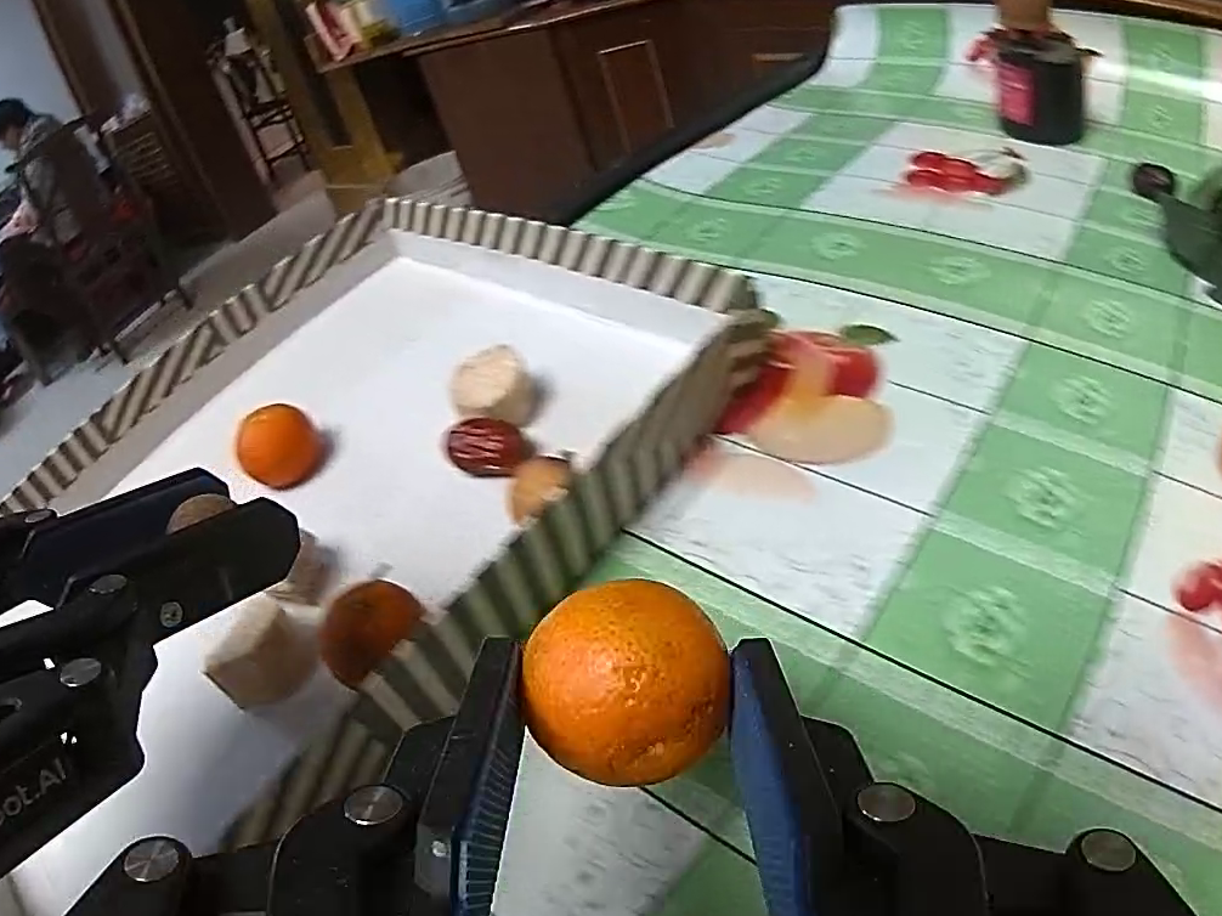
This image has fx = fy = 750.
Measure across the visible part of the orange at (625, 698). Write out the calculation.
Real span ≈ 3.3 cm
Edge pixels: (625, 580), (625, 786)
Span in pixels = 786 - 580 = 206 px
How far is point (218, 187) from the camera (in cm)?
306.8
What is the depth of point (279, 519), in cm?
15.0
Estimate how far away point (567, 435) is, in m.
0.26
